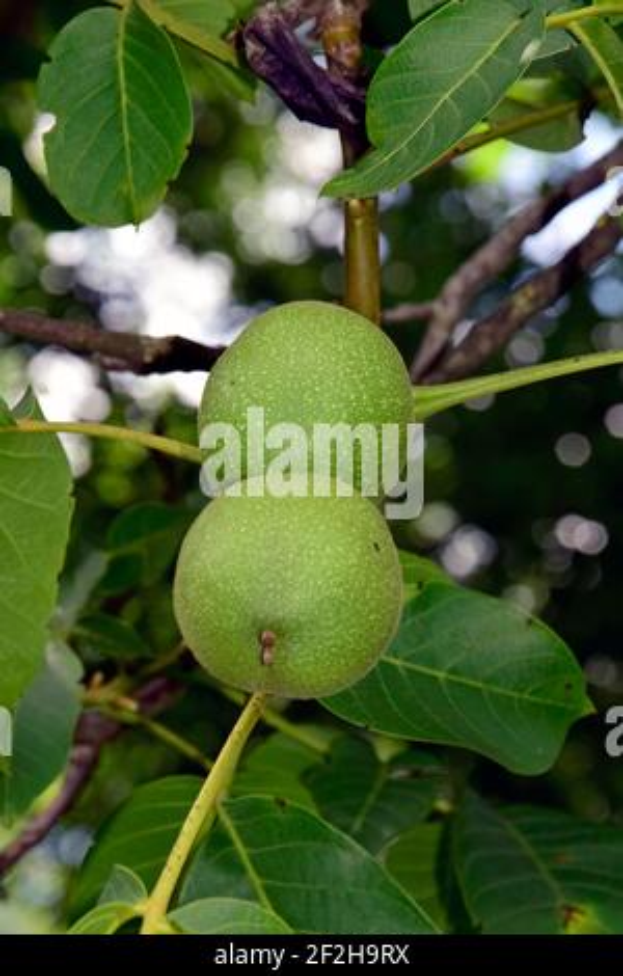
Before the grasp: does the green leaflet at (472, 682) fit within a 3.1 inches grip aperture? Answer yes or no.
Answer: yes
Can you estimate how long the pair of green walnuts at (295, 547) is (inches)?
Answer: 3 inches
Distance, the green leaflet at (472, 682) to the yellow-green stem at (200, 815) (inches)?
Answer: 4 inches
